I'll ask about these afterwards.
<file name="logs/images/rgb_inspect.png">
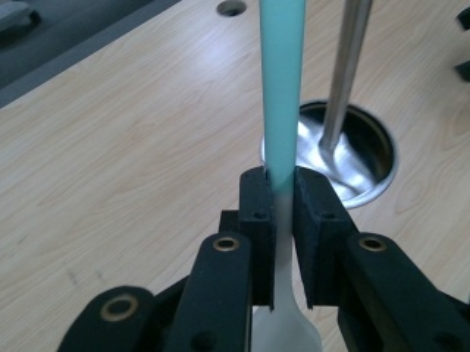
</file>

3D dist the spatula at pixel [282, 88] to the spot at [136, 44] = 46.9 cm.
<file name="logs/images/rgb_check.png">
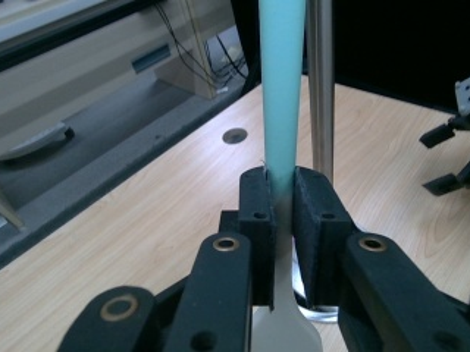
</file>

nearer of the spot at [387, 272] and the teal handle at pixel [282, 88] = The spot at [387, 272].
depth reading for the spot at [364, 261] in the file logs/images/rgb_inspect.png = 6.5 cm.
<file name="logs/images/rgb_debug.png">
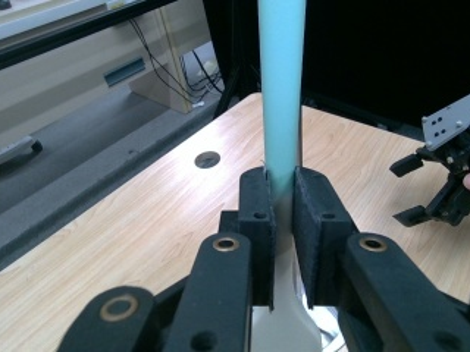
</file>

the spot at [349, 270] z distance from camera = 7.0 cm.
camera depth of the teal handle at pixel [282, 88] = 8.2 cm.
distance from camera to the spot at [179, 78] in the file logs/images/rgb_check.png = 200.9 cm.
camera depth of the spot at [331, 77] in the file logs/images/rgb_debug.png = 130.3 cm.
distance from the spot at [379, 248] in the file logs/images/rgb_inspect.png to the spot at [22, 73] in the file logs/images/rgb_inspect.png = 175.0 cm.
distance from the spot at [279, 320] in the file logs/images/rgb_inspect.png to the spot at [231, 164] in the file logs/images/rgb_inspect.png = 23.4 cm.
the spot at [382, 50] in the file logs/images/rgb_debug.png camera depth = 107.8 cm.
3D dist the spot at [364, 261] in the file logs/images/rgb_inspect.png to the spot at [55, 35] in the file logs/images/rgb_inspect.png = 188.9 cm.
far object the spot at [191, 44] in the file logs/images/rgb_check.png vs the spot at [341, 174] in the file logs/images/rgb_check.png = The spot at [191, 44] in the file logs/images/rgb_check.png.
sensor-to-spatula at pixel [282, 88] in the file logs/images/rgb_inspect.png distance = 8.1 cm.
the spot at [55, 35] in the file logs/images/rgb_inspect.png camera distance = 157.3 cm.
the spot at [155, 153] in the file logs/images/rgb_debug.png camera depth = 164.9 cm.
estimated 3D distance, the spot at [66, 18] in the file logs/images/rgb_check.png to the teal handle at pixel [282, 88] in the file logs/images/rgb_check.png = 138.4 cm.
